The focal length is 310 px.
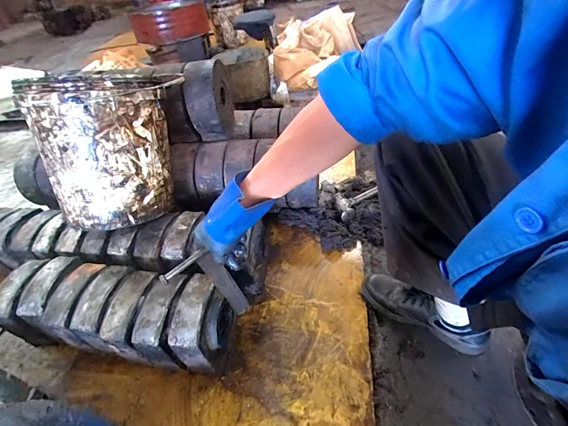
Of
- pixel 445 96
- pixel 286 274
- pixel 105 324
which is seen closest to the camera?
pixel 445 96

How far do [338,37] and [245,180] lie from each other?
4.458ft

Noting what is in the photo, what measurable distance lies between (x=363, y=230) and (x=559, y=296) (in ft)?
2.221

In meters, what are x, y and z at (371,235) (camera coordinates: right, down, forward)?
(0.249, 0.064, 0.881)

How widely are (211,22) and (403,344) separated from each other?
2.444 m

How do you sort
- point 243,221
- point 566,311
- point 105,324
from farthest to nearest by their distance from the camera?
point 105,324 → point 243,221 → point 566,311

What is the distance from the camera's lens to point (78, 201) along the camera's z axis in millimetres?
670

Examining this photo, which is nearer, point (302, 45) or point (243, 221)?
point (243, 221)

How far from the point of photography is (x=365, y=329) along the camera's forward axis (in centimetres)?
69.6

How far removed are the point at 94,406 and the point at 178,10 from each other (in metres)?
2.195

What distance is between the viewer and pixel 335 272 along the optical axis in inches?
31.86

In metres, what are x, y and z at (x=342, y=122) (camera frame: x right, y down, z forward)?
(0.073, -0.114, 0.387)

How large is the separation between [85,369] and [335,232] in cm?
69.6

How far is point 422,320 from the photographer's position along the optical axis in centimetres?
64.3

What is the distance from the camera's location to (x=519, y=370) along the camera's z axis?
52.5 cm

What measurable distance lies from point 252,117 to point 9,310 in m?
0.822

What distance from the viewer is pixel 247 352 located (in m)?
0.684

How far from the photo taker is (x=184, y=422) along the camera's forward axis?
59.8cm

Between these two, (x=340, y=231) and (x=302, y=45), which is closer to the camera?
(x=340, y=231)

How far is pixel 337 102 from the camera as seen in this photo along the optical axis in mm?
374

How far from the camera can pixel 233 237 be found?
48.7 centimetres

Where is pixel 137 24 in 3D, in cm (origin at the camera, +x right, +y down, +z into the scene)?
(-87.0, -112.3, 178.7)

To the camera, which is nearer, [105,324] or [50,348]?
[105,324]
